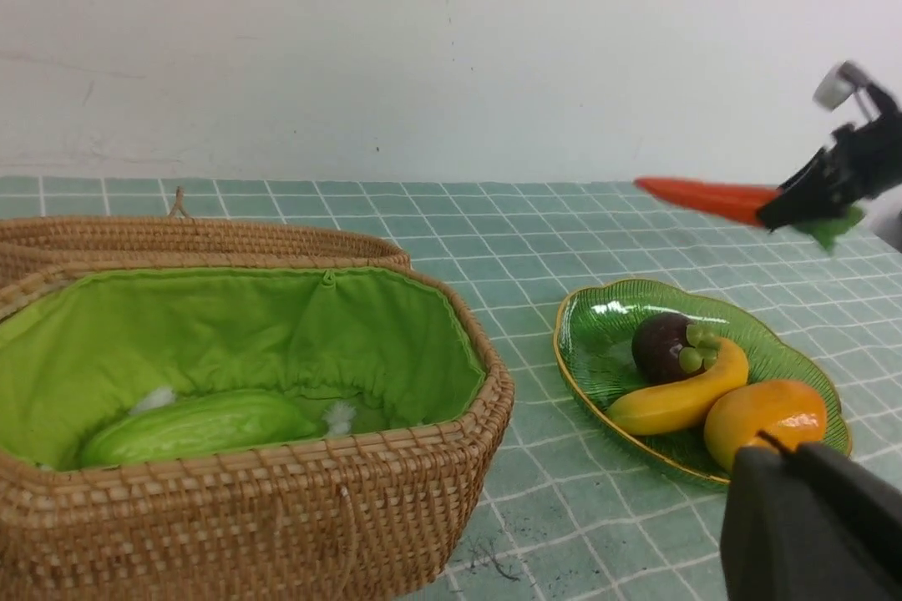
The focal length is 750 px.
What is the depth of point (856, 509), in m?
0.10
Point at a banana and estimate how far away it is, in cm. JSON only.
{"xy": [661, 410], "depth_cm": 56.1}
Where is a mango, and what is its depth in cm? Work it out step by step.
Pixel: (775, 406)
Edges: (704, 439), (822, 399)
Span in the image = √((822 - 704)² + (439 - 399)²) = 125 px
True span ≈ 9.6 cm
Distance = focal length × true span / span in the image = 750 × 9.6 / 125 = 57.6 cm
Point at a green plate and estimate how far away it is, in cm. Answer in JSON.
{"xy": [605, 311], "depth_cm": 67.2}
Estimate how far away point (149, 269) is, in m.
0.41
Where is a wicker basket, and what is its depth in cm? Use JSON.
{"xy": [326, 518], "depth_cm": 34.9}
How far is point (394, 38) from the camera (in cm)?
73.5
